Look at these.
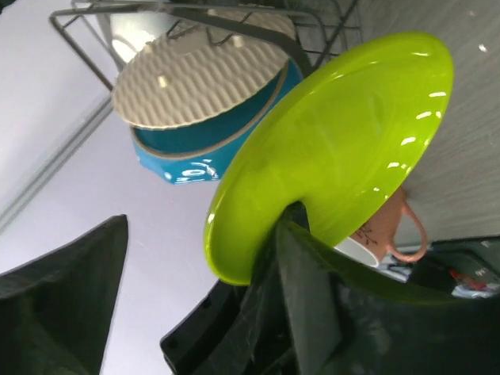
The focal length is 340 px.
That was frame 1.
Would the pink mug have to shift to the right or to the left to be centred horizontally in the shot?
left
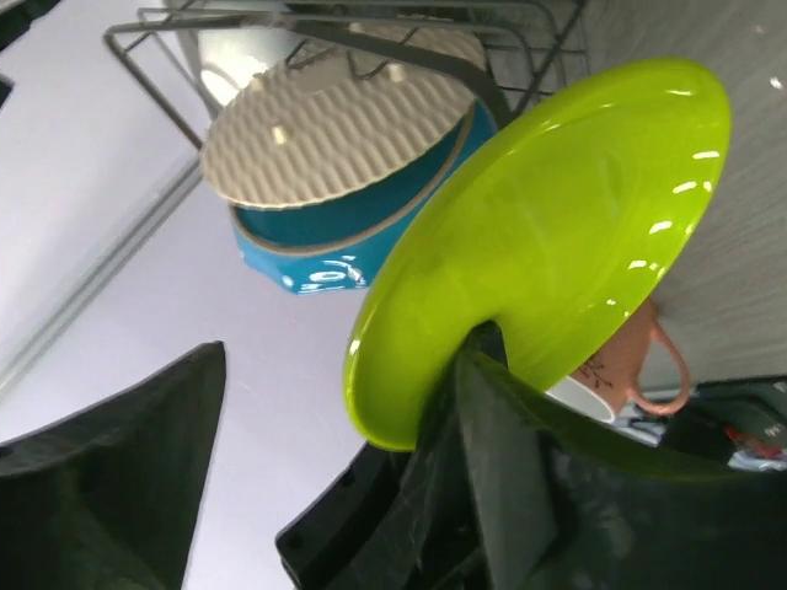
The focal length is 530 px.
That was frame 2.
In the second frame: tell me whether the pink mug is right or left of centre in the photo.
right
